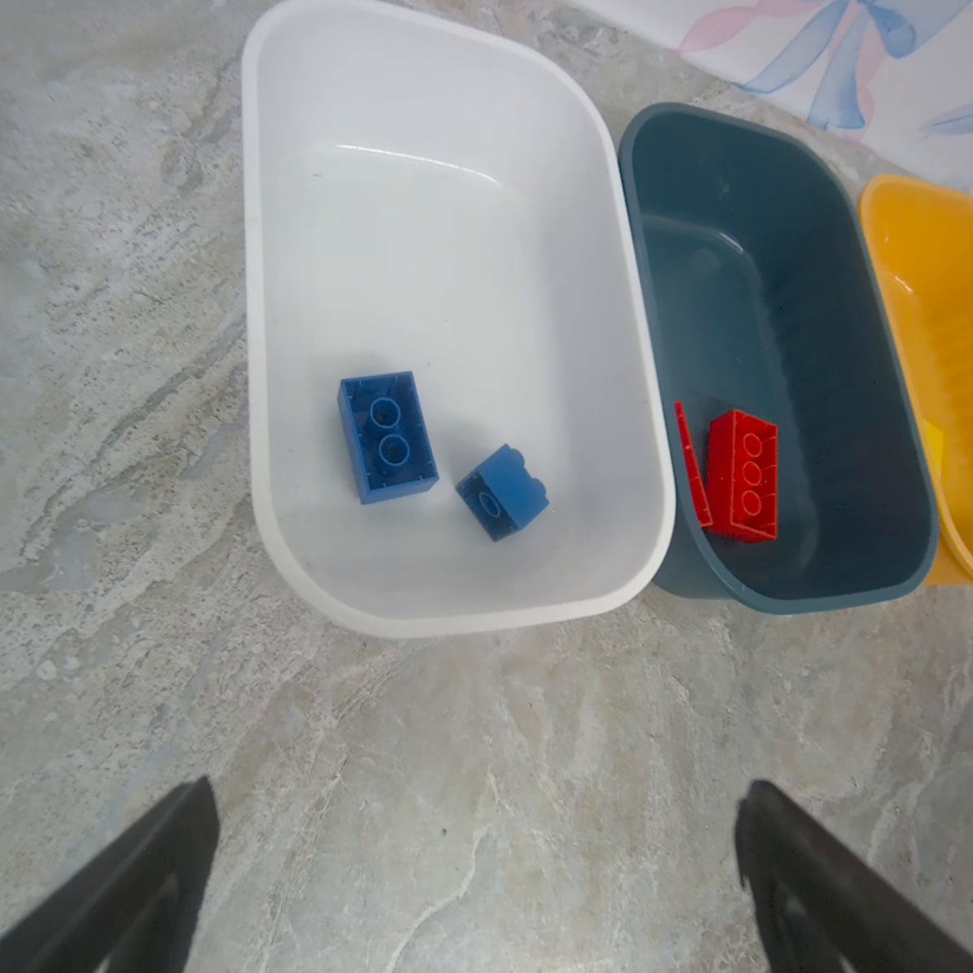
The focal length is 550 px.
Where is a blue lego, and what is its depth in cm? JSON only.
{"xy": [500, 491], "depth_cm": 23.5}
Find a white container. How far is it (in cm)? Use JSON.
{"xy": [441, 248], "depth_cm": 28.7}
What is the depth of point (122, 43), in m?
0.258
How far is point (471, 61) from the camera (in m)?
0.253
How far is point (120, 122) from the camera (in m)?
0.249
